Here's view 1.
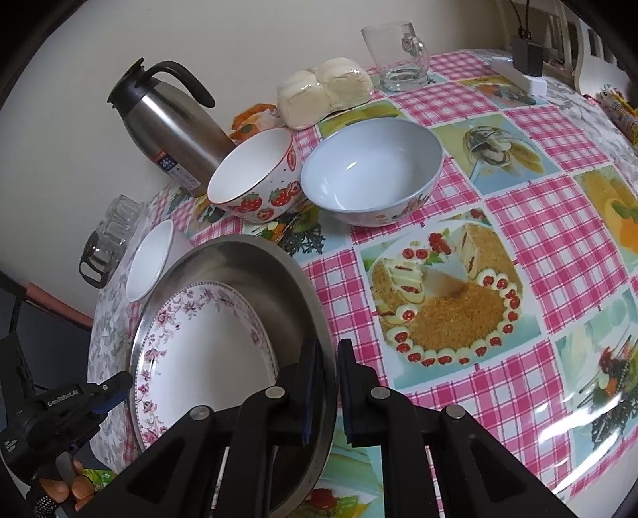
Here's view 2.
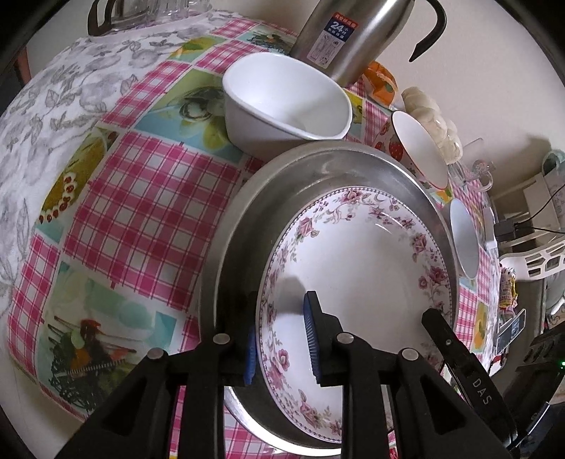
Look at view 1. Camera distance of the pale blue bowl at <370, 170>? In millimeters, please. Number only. 206
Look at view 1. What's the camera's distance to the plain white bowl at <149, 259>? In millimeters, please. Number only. 289
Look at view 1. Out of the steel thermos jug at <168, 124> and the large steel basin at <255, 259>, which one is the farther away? steel thermos jug
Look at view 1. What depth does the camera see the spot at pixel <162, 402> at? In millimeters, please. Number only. 177
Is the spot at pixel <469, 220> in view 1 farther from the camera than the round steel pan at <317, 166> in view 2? yes
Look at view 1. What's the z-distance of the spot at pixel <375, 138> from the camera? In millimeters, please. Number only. 194
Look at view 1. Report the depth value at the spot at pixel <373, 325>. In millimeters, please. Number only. 173
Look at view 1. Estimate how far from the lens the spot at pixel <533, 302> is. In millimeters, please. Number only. 126
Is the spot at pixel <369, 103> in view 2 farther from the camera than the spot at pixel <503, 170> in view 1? yes
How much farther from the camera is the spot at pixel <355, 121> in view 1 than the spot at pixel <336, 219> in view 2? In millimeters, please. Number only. 131
